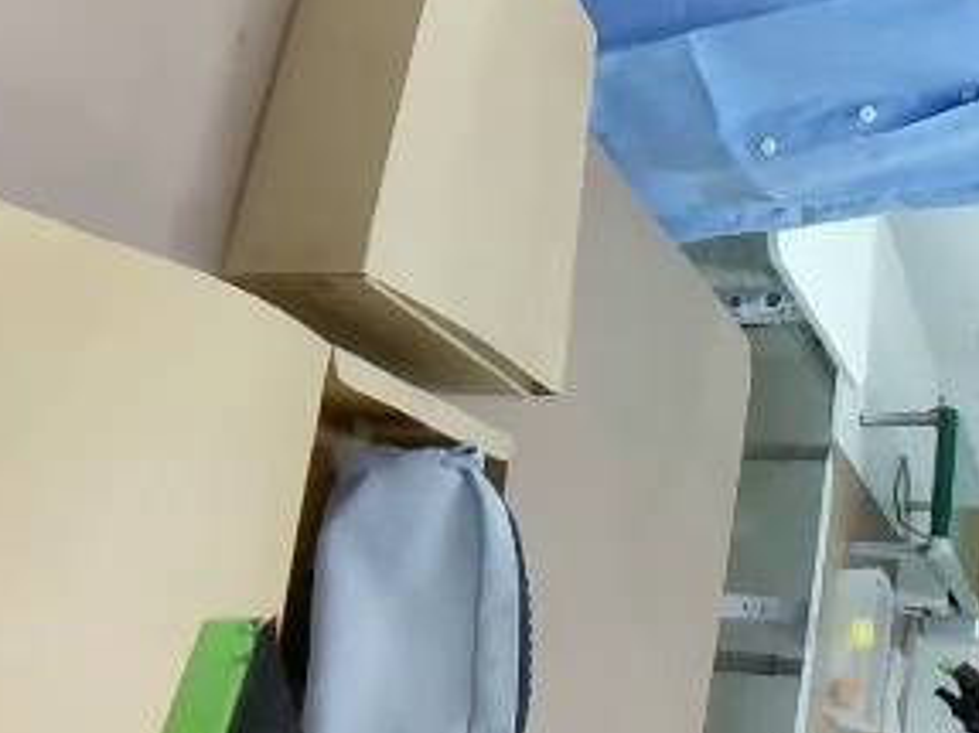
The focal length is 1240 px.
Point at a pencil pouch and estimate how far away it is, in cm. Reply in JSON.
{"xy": [411, 656], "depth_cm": 58.0}
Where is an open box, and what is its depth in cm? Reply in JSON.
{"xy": [69, 540], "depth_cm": 39.3}
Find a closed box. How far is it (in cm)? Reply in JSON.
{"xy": [424, 131], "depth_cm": 58.6}
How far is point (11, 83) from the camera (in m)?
0.467
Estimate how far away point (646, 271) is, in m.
1.078
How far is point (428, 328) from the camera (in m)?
0.604
